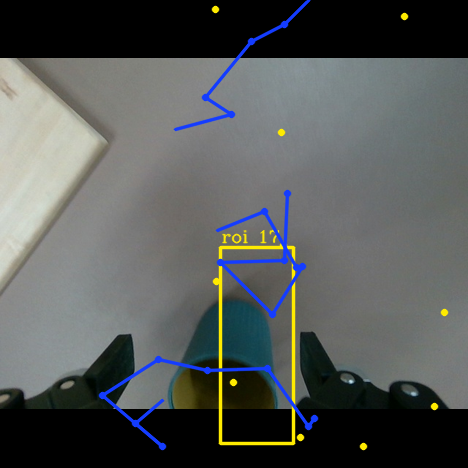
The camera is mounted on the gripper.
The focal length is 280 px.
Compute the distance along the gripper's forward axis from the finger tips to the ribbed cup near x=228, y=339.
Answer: 2.2 inches
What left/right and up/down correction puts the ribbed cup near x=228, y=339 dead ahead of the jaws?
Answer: Right: 0.2 inches / down: 1.2 inches
